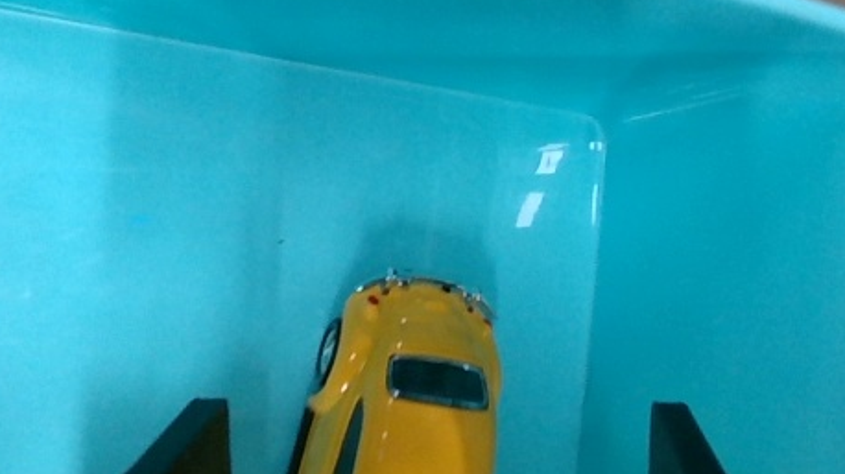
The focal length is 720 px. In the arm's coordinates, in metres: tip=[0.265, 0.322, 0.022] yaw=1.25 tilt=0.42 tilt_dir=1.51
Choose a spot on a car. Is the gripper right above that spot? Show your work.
Car: at (408, 436)
Where the gripper would land: (442, 416)
Gap right in the image ~ -0.009 m
Gap up in the image ~ -0.001 m
Image right, in the arm's axes = (cos(yaw), sin(yaw)) = (cos(1.25), sin(1.25)) = (0.315, 0.949)
Image up, in the arm's axes = (-sin(yaw), cos(yaw)) = (-0.949, 0.315)
Move = gap right * image right + gap up * image up = -0.009 * (0.315, 0.949) + (-0.001) * (-0.949, 0.315) = (-0.002, -0.009) m
New position = tip + move = (0.265, 0.322) + (-0.002, -0.009) = (0.263, 0.313) m
Length of the move = sqrt((-0.002)**2 + (-0.009)**2) = 0.009 m
Lined up (within 0.02 m)? 0.009 < 0.02, so yes
